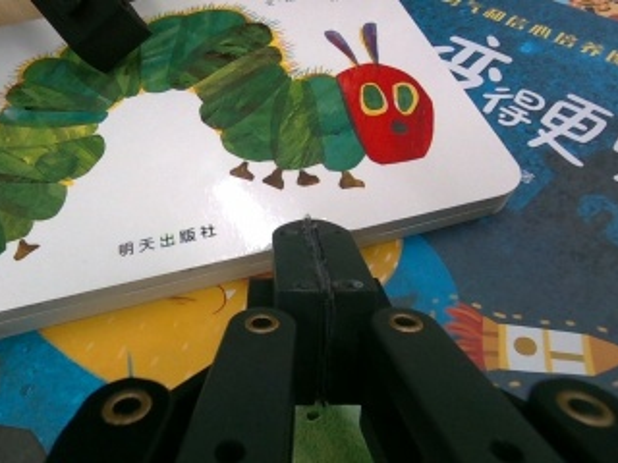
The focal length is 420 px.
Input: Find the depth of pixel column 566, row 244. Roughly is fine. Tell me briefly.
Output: Around 12 cm.
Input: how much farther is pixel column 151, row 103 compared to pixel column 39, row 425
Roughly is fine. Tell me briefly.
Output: Approximately 3 cm.
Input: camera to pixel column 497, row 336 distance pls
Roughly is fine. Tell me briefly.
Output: I'd say 11 cm.
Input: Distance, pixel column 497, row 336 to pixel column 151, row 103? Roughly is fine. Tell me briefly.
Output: Approximately 12 cm.
